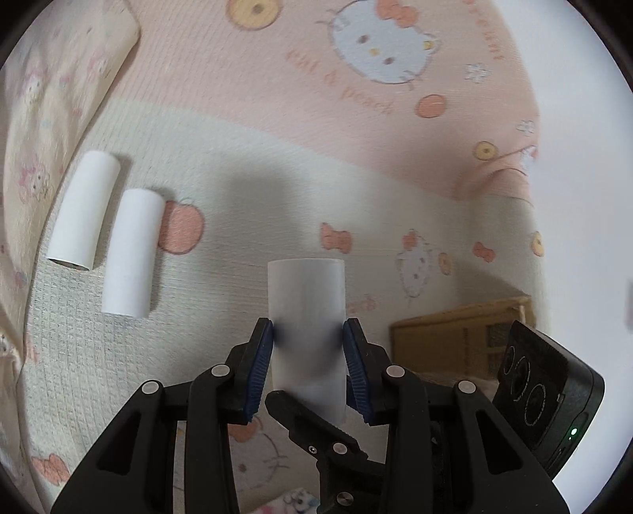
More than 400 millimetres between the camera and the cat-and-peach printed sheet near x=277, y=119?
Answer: no
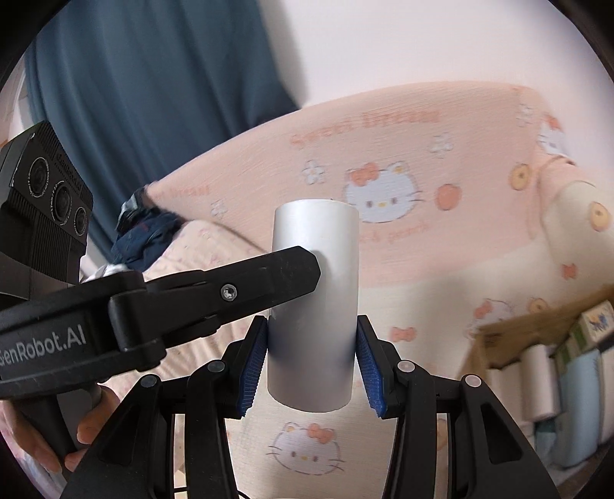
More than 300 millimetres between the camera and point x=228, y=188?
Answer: yes
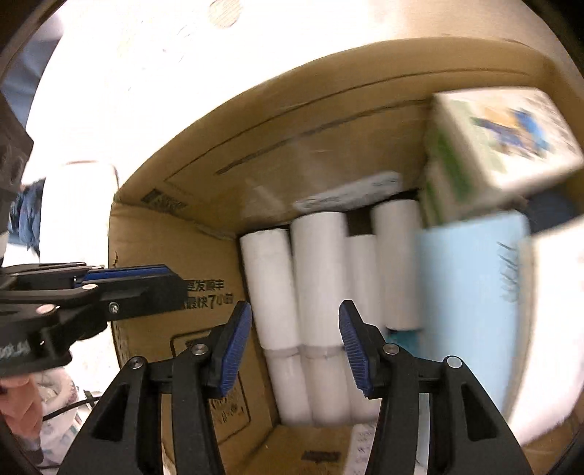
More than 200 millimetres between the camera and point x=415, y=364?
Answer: no
